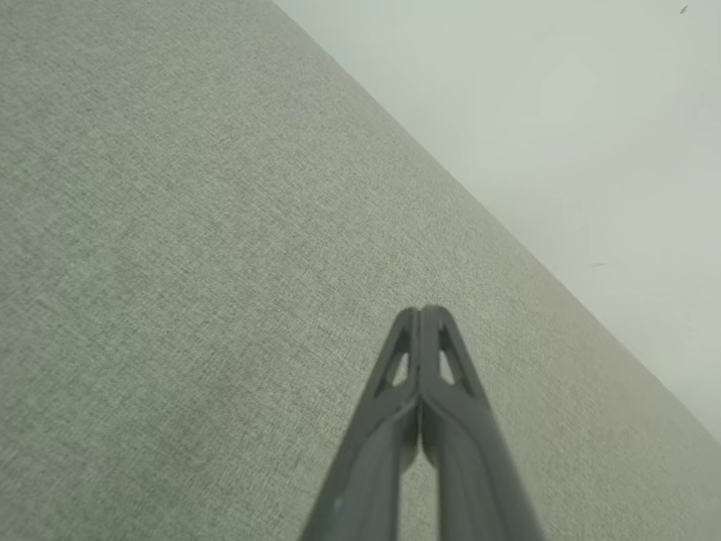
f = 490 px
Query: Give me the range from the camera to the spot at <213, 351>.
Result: roughly 18.6 centimetres
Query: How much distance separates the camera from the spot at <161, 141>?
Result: roughly 23.3 centimetres
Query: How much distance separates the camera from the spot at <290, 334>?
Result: roughly 20.9 centimetres
